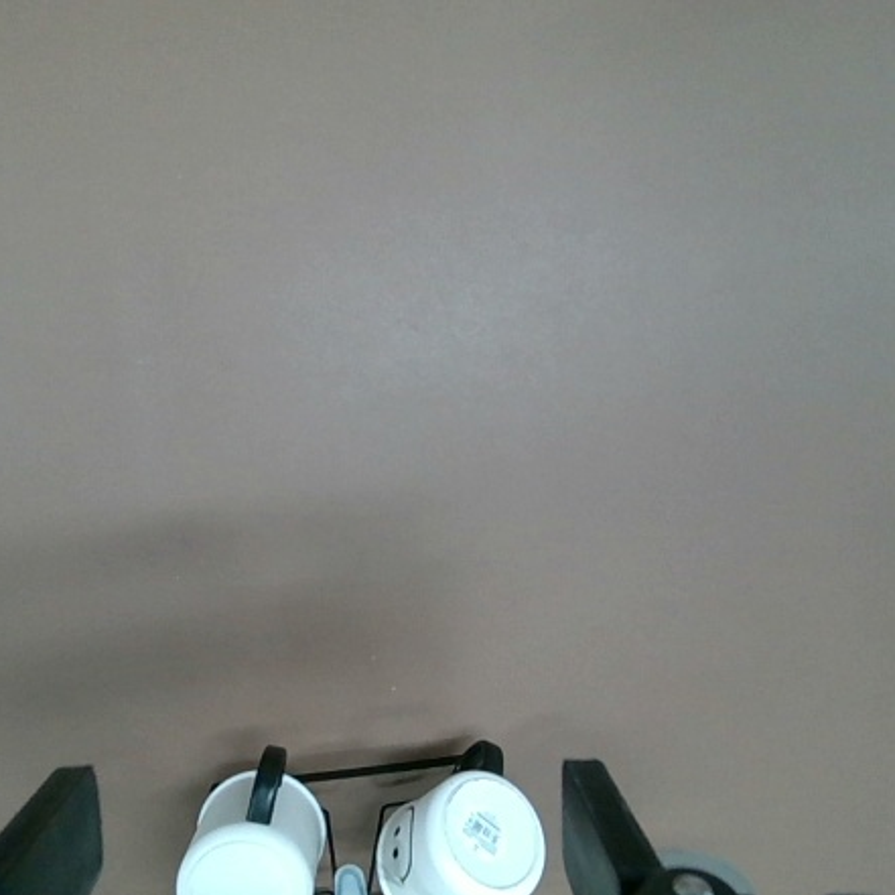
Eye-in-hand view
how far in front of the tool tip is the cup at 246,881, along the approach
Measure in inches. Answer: 12.0
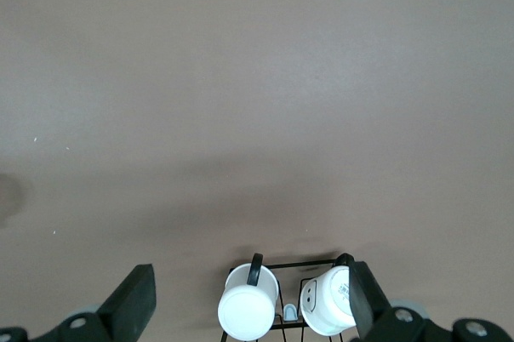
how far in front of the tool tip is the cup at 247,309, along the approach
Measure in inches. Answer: 12.1
